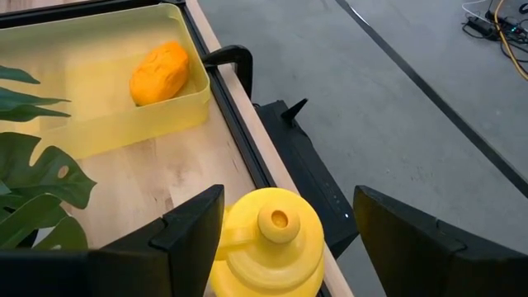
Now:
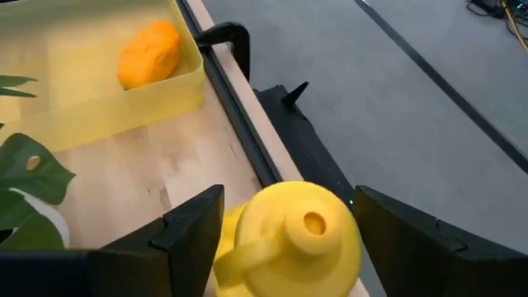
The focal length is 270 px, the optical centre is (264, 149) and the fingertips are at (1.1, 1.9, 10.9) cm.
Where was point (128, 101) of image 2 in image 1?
[139, 117]
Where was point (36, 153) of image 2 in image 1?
[66, 164]
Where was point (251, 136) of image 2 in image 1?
[251, 151]
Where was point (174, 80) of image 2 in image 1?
[182, 98]
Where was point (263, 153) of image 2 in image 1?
[262, 167]
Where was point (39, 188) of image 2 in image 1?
[68, 194]
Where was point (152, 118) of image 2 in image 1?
[160, 132]
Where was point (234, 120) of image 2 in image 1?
[236, 136]
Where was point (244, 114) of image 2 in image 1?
[246, 130]
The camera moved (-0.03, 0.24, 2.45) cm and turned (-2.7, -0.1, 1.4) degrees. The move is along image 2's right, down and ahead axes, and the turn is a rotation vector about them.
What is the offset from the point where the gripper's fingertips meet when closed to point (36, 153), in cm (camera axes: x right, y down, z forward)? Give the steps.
Same point in image 1: (66, 164)
Lens distortion: small
With the camera's turn undone = (66, 164) rotated by (2.7, 0.1, -1.4) degrees = (67, 156)
Disparity in x = 67 − 36 = 31 px
Pixels from centre = 67 − 264 = -197 px
Depth = (focal length × move right − pixels from centre × move ahead) ÷ disparity = (270 × (-0.03) − (-197) × 2.45) ÷ 31 = (-8.1 − (-482.65)) ÷ 31 = 474.55 ÷ 31 = 15.3 cm
Right of the camera = (x − centre x) × depth ÷ focal length = (36 − 264) × 15.3 ÷ 270 = -12.9 cm
Down from the camera = (y − centre y) × depth ÷ focal length = (153 − 149) × 15.3 ÷ 270 = 0.2 cm
Offset = (right, down, depth) − fingertips = (-12.9, 0.2, 15.3) − (1.1, 1.9, 10.9) = (-14.0, -1.7, 4.4) cm
Is that point where the fingertips would close? no
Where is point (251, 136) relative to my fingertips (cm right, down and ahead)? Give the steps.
Same point in image 1: (251, 151)
Lens distortion: small
With the camera's turn undone = (251, 151) rotated by (2.7, 0.1, -1.4) degrees = (251, 139)
Disparity in y = 139 − 136 = 3 px, too small to triangulate
Estimated depth ≈ 31.0 cm
Right of the camera = (x − centre x) × depth ÷ focal length = (251 − 264) × 31.0 ÷ 270 = -1.5 cm
Down from the camera = (y − centre y) × depth ÷ focal length = (136 − 149) × 31.0 ÷ 270 = -1.5 cm
Offset = (right, down, depth) − fingertips = (-1.5, -1.5, 31.0) − (1.1, 1.9, 10.9) = (-2.6, -3.4, 20.1) cm
Is that point where the fingertips would close? no
